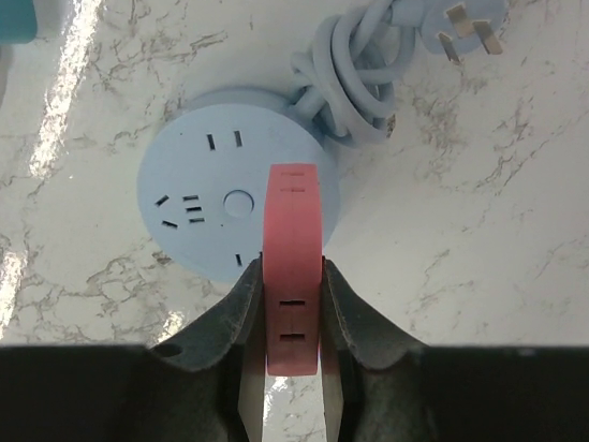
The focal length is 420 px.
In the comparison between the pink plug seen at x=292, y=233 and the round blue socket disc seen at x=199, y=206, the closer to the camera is the pink plug.
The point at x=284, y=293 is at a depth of 12.2 cm.
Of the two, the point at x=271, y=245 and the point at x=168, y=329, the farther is the point at x=168, y=329.
